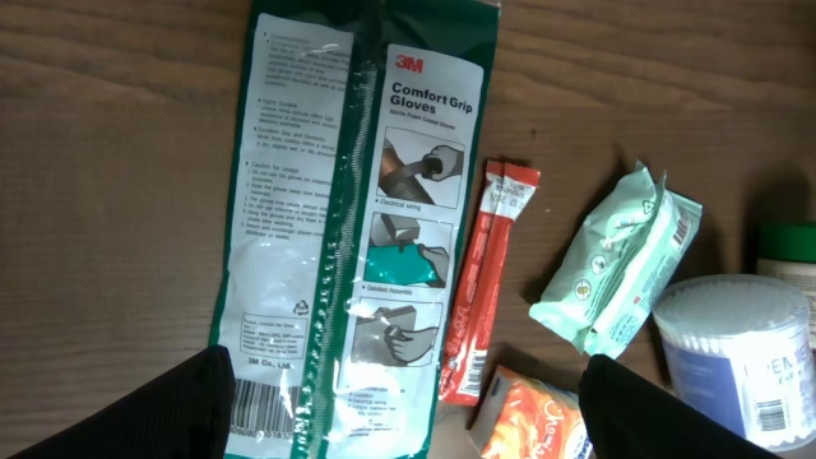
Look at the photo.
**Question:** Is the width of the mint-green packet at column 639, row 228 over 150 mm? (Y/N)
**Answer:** N

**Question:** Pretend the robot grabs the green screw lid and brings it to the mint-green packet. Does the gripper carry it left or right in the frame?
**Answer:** Left

